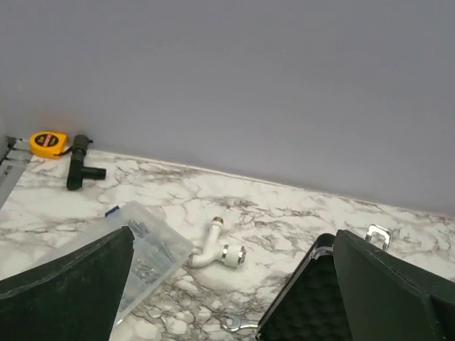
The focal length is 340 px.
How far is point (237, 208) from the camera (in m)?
0.68
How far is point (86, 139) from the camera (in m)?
0.66
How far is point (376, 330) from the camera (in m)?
0.10
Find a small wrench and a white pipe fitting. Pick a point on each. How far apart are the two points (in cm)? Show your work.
Small wrench: pixel (237, 322), depth ~ 50.9 cm
White pipe fitting: pixel (231, 256), depth ~ 55.5 cm
Gap across the image ~ 9.2 cm
Depth gap = 55.5 - 50.9 = 4.6 cm
Straight-line distance = sqrt(gap across the image**2 + depth gap**2) = sqrt(9.2**2 + 4.6**2) = 10.3 cm
